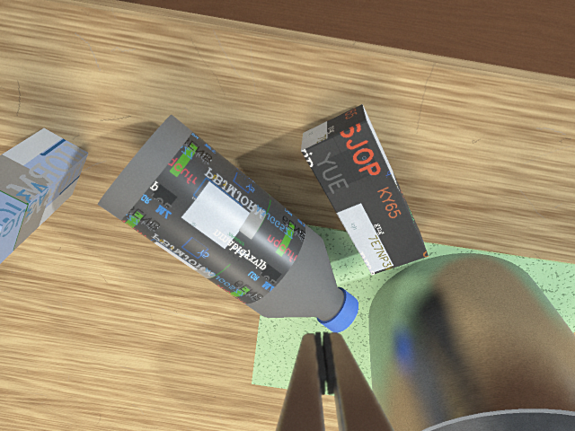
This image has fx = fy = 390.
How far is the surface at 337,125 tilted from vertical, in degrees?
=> 0
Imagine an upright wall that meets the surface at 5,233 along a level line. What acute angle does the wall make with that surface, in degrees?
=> 0
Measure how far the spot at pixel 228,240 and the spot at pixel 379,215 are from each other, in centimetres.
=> 9.5
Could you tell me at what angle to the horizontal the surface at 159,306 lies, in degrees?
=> 0
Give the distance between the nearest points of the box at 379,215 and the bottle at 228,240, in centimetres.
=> 1.7
